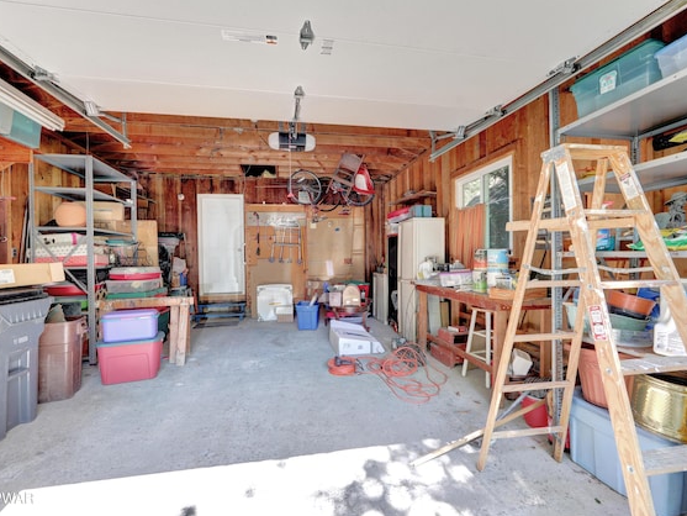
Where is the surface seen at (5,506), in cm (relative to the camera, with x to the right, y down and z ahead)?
(-161, 119, 142)

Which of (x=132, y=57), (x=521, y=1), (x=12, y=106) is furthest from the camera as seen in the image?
(x=12, y=106)

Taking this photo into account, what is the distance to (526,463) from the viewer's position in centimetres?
175

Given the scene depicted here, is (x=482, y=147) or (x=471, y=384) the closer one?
(x=471, y=384)

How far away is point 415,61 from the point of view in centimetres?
178

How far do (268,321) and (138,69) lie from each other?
439 centimetres

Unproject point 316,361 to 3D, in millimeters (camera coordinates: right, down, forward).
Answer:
(-312, 1169, 3461)

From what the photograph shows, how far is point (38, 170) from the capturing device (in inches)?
144

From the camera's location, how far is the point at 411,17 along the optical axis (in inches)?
56.4

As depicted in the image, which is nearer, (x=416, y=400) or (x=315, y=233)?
(x=416, y=400)

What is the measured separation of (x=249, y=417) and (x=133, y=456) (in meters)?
0.71

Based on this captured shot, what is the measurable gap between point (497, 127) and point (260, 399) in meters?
3.46

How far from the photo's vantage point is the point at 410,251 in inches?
160

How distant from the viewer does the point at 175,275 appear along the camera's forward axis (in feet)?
18.5

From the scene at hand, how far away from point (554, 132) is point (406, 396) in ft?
7.12

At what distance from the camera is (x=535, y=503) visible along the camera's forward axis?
1477 millimetres

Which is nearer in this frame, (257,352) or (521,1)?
(521,1)

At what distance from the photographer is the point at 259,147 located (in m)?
4.16

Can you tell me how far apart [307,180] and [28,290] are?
4.26m

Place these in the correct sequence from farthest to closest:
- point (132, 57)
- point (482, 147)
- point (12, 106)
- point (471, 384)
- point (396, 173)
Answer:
point (396, 173) → point (482, 147) → point (471, 384) → point (12, 106) → point (132, 57)

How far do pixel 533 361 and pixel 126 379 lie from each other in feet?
12.4

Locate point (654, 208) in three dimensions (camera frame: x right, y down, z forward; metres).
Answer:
(1.86, -0.30, 1.87)

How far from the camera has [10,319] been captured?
1.92 metres
